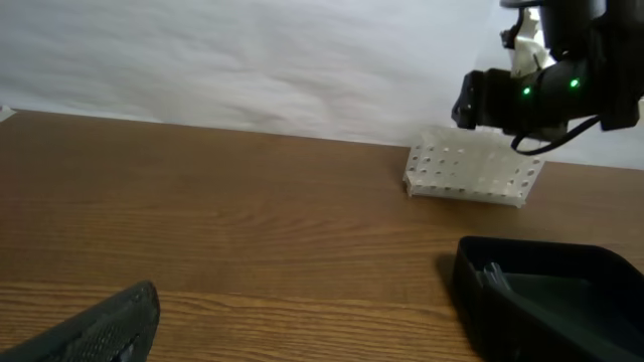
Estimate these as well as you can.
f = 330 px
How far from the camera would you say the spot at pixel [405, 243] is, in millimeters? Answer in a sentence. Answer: The spot at pixel [405, 243] sits 393 millimeters from the camera.
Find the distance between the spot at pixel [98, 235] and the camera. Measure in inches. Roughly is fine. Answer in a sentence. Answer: The spot at pixel [98, 235] appears at a camera distance of 14 inches.
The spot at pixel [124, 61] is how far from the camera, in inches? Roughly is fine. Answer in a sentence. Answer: Measured from the camera, the spot at pixel [124, 61] is 22 inches away.
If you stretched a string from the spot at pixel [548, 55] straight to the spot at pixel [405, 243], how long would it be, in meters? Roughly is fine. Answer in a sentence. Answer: The straight-line distance between the spot at pixel [548, 55] and the spot at pixel [405, 243] is 0.25 meters.
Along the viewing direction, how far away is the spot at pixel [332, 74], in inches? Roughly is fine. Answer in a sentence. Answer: The spot at pixel [332, 74] lies at roughly 23 inches from the camera.
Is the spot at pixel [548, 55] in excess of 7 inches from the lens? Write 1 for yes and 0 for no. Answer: 1
